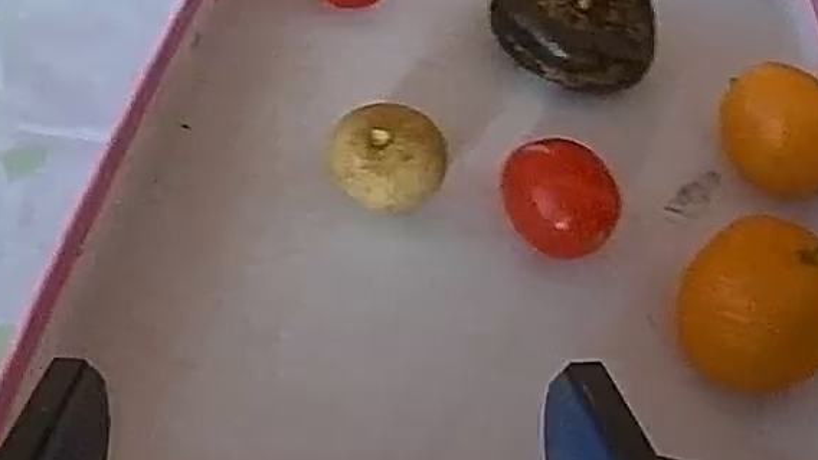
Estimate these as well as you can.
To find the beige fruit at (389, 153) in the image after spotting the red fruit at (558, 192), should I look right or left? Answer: Left.
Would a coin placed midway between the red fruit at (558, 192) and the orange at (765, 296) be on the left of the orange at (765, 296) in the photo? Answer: Yes.
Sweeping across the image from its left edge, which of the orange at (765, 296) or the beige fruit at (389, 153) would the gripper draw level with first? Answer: The beige fruit.
